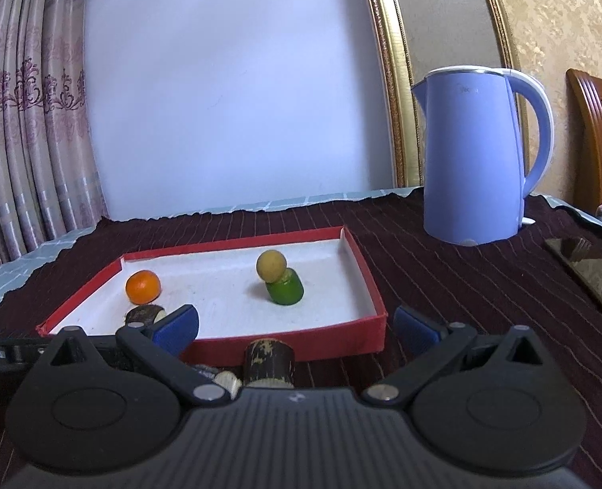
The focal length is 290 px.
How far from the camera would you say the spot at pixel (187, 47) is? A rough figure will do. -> 828 mm
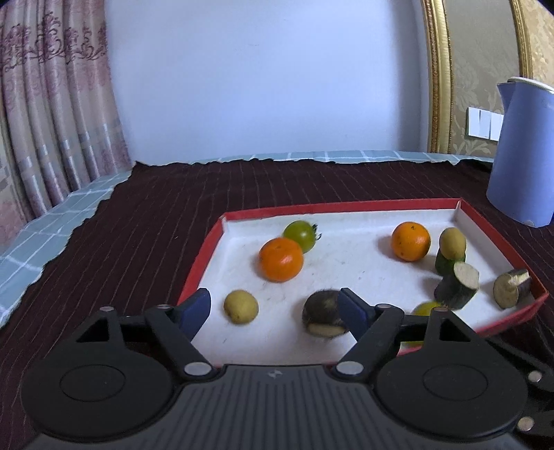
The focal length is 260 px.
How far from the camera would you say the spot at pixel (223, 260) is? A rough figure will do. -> 278 mm
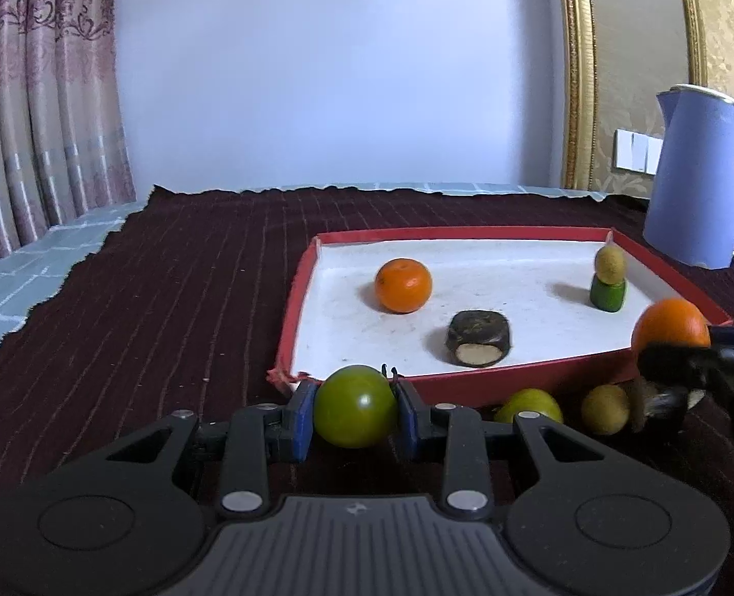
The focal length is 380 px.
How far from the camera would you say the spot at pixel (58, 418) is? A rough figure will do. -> 173 mm
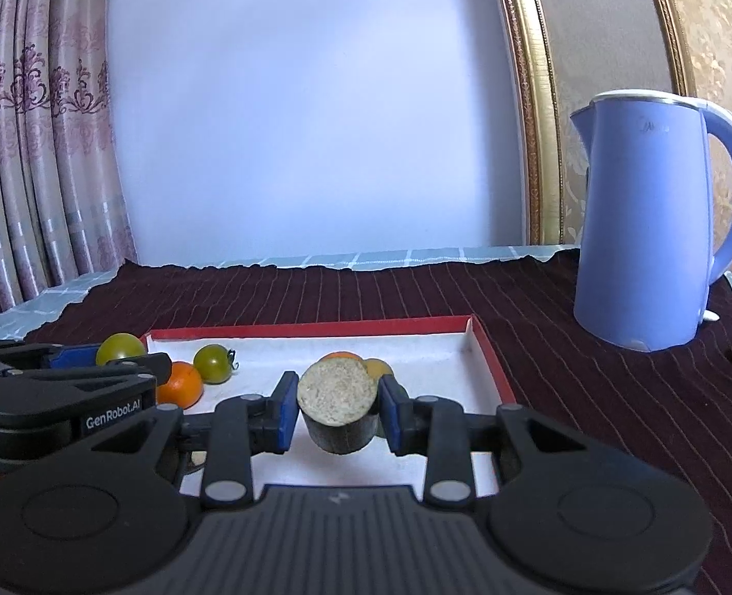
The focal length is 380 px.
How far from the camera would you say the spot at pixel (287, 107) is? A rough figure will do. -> 854 mm
